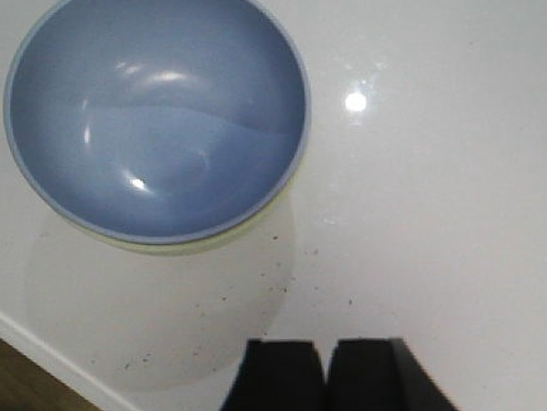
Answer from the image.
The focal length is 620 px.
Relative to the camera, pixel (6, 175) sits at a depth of 0.357 metres.
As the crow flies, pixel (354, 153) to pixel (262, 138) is 0.060 metres.
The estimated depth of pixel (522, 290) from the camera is 0.324 metres.
